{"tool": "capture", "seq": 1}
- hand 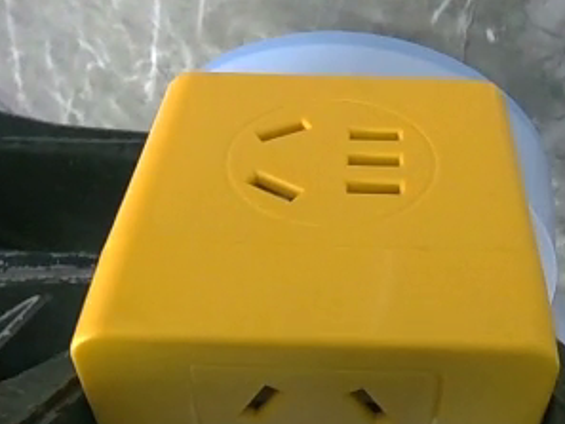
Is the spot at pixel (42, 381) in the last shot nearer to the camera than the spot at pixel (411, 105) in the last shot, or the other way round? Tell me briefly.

The spot at pixel (42, 381) in the last shot is in front.

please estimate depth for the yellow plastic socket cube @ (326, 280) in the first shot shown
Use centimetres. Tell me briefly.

Close to 9.6 cm.

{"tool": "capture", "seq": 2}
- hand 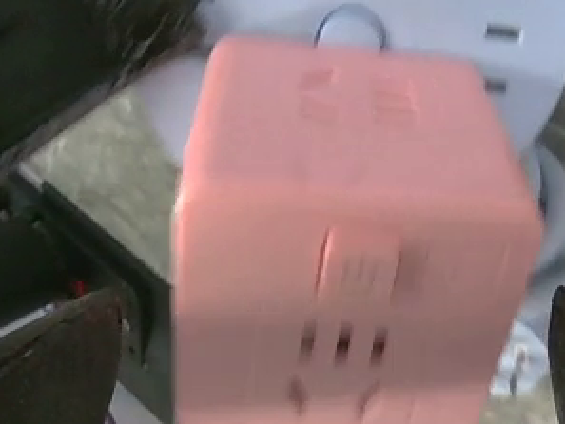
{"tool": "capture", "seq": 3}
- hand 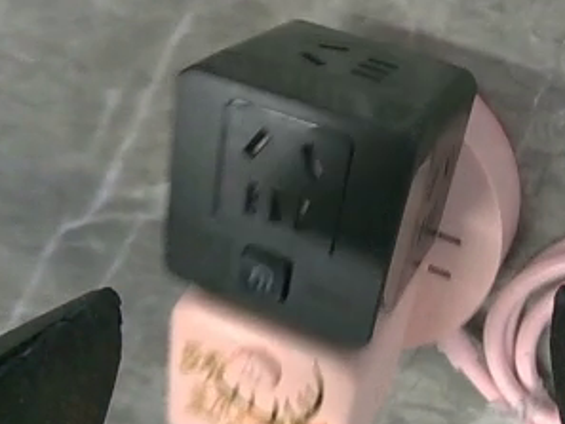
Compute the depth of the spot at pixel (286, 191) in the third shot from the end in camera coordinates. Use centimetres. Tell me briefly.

11.2 cm from the camera.

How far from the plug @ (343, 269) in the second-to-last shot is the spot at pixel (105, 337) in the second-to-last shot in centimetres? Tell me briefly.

My estimate is 5.4 cm.

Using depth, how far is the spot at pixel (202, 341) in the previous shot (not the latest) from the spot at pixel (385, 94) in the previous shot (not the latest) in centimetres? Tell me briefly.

About 5.6 cm.

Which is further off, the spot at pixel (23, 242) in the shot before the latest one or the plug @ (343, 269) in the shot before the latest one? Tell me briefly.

The spot at pixel (23, 242) in the shot before the latest one, by depth.

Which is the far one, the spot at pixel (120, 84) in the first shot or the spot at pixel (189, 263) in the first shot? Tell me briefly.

The spot at pixel (120, 84) in the first shot is more distant.

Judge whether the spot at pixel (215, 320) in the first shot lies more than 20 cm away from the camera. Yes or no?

No.

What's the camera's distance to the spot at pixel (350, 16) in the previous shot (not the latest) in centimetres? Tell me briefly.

Estimated at 15.7 cm.

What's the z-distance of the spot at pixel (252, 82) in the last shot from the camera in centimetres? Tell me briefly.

16.8 cm.

